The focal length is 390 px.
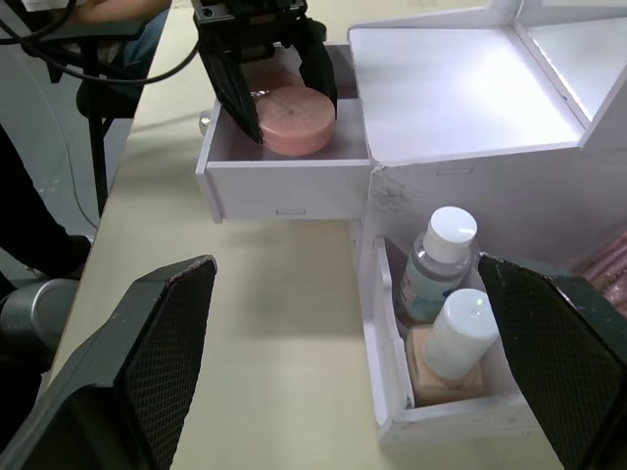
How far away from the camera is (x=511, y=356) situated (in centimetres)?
8.7

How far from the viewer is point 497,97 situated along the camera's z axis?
0.24 meters

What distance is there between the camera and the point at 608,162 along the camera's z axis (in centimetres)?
20.6

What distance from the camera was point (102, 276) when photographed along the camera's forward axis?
12.43 inches

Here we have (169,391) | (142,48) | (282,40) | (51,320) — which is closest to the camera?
(169,391)

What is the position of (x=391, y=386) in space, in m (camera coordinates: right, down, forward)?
(0.045, 0.088, 0.217)

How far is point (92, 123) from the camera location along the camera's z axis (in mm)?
1038

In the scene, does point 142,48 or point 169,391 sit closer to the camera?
point 169,391

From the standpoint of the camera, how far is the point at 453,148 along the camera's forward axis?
0.21 metres

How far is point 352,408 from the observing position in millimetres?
248

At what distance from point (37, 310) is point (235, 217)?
0.29 m

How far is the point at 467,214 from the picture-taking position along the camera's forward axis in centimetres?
19.3

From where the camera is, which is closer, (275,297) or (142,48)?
(275,297)

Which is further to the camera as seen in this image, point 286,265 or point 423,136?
point 286,265

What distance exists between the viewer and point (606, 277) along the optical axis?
23.2 centimetres

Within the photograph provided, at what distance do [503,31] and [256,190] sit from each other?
23.6 centimetres

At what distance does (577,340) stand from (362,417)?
8.13 inches

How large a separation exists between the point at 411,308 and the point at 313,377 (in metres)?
0.08

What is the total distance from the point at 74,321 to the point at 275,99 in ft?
0.74

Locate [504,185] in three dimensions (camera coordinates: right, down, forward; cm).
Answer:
(10.9, -2.6, 21.8)

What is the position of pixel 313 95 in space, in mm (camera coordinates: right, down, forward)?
(0, -93, 266)

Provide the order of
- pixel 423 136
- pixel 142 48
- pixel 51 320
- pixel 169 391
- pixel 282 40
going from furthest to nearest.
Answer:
1. pixel 142 48
2. pixel 51 320
3. pixel 282 40
4. pixel 423 136
5. pixel 169 391

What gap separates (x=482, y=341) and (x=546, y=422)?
0.08 meters
